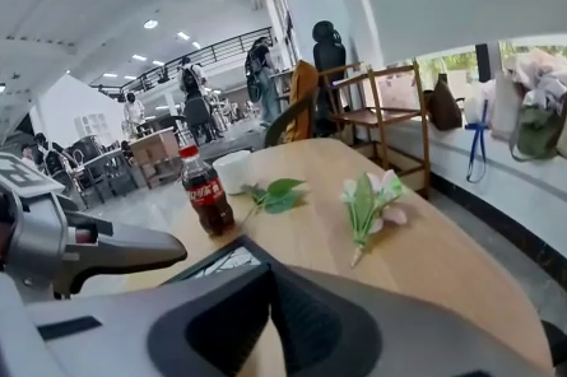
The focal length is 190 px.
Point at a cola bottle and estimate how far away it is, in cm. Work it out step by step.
Pixel: (199, 178)
Endpoints: (189, 196), (219, 183)
Size in the image = sqrt((219 - 189)^2 + (196 - 183)^2) = 33 px
Physical size: about 5.3 cm
Depth = focal length * physical size / size in the image = 190 * 5.3 / 33 = 30.5 cm
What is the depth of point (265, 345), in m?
0.138
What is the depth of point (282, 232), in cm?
29.1
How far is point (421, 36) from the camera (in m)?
0.854
